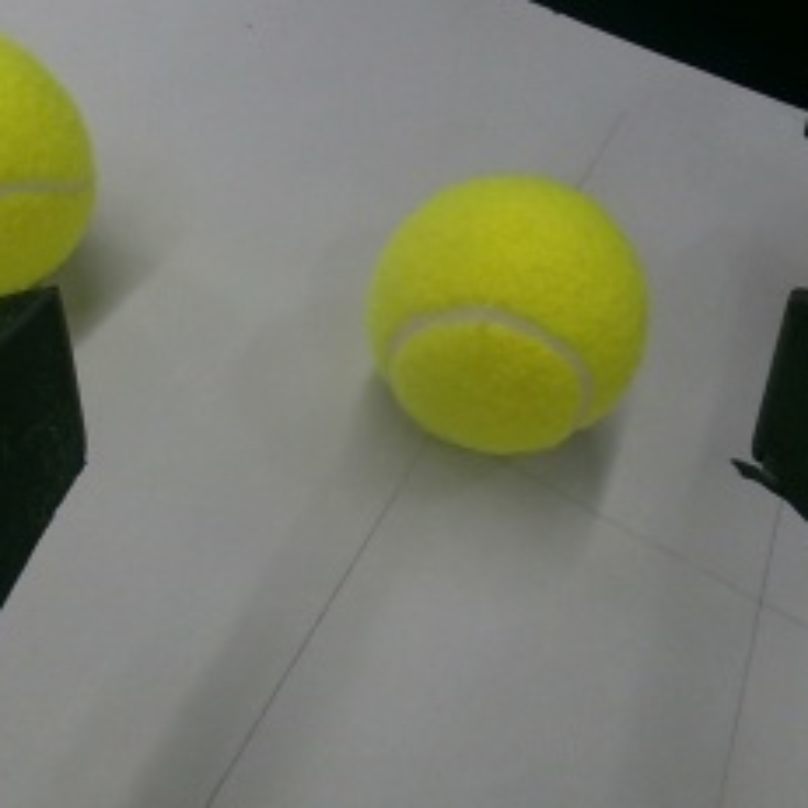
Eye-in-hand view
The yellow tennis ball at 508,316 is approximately 62 millimetres in width.
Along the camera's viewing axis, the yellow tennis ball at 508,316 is 156 millimetres out.
